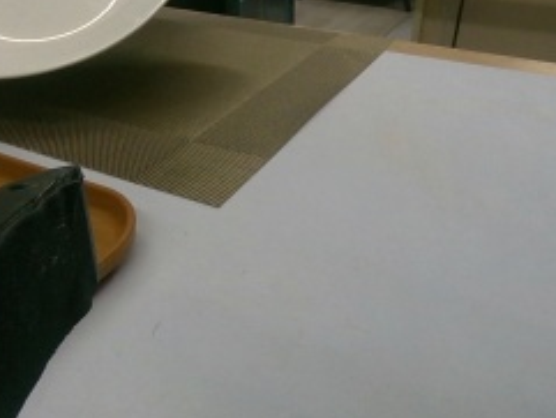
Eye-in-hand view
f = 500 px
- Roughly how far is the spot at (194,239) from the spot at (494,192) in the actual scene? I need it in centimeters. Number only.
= 15.0
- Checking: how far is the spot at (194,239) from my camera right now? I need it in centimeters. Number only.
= 22.3
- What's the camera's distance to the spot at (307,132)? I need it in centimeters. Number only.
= 30.6
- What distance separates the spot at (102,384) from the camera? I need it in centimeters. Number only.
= 16.5
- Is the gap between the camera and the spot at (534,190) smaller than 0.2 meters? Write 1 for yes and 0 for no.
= 0
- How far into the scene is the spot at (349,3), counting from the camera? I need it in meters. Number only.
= 3.362
